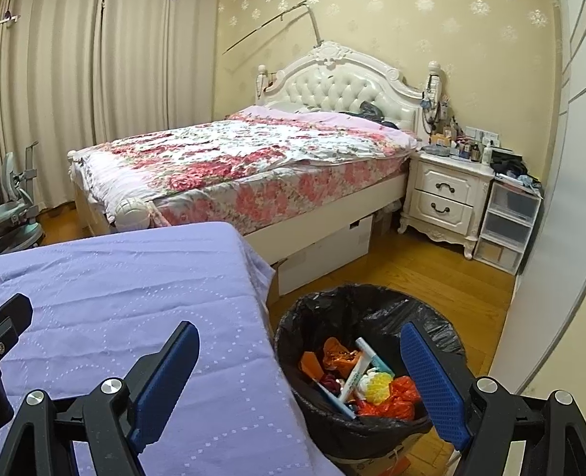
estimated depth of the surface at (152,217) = 685 mm
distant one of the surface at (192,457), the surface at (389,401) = the surface at (389,401)
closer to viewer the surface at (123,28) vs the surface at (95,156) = the surface at (95,156)
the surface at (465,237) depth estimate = 1595 mm
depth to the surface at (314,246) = 1335 mm
